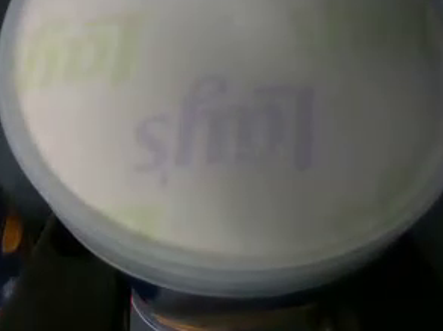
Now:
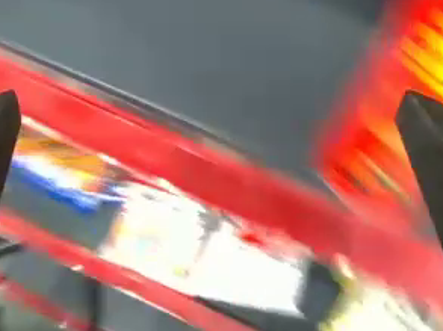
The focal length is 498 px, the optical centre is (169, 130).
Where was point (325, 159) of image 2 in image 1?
out of view
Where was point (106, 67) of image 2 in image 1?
out of view
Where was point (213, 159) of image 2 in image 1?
out of view
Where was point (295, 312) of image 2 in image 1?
out of view
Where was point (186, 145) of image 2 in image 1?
out of view
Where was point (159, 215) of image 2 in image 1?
out of view
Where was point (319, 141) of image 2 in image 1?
out of view
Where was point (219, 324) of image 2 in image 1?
out of view
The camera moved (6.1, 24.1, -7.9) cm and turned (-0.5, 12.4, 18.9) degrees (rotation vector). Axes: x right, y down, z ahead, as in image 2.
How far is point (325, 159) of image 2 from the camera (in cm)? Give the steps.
In image 1: out of view, so can't triangulate
Depth by eye ≈ 28.0 cm
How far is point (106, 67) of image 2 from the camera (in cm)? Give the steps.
In image 1: out of view, so can't triangulate
Depth by eye ≈ 31.2 cm
